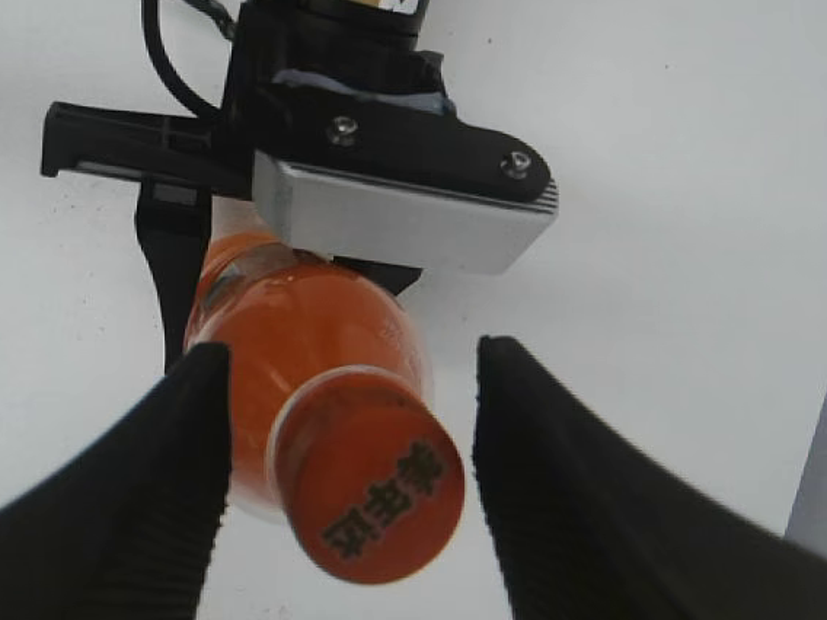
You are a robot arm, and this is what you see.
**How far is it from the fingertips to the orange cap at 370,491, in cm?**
approx. 1.6 cm

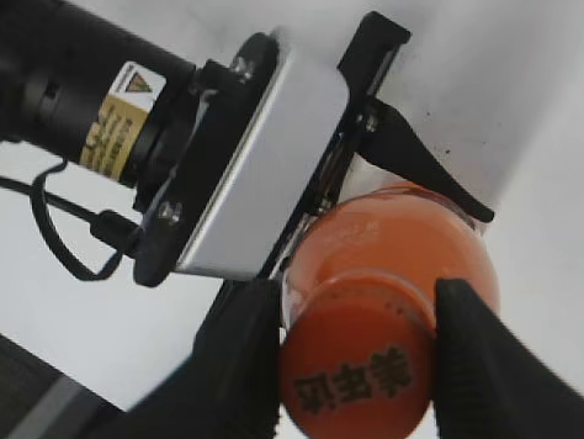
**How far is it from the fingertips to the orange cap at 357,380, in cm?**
approx. 1.6 cm

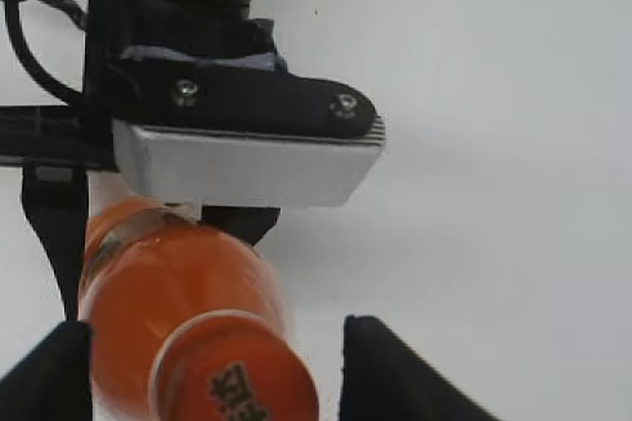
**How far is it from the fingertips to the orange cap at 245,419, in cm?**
approx. 1.1 cm

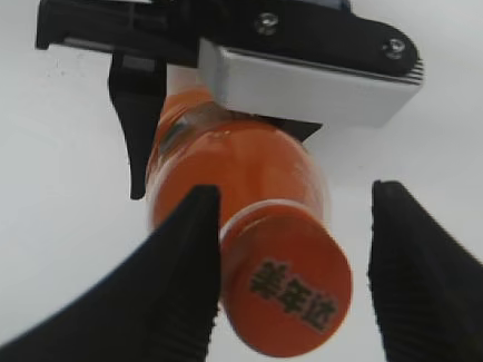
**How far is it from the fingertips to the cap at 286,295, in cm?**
approx. 1.6 cm

